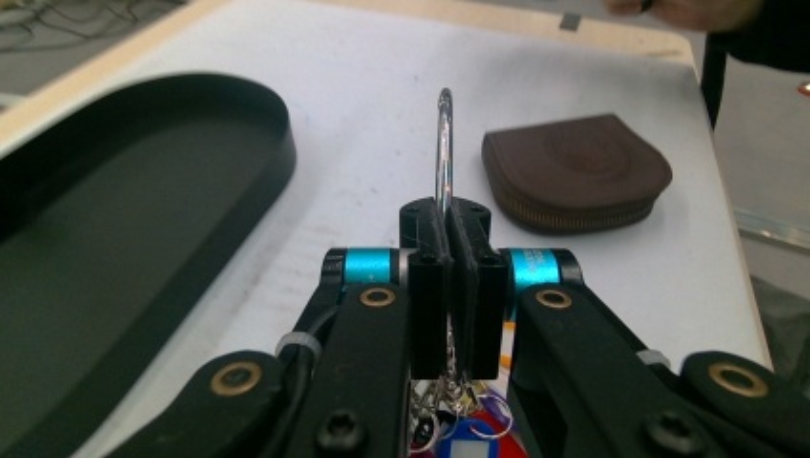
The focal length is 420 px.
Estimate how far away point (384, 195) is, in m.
0.272
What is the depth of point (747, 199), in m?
1.201
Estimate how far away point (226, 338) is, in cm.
20.5
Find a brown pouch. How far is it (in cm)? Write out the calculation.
Location: (581, 176)
Opposite edges: (491, 189), (667, 162)
Apparent span = sqrt((667 - 491)^2 + (189 - 162)^2) = 178 px
True span ≈ 11.2 cm
Depth = focal length * true span / apparent span = 420 * 11.2 / 178 = 26.4 cm
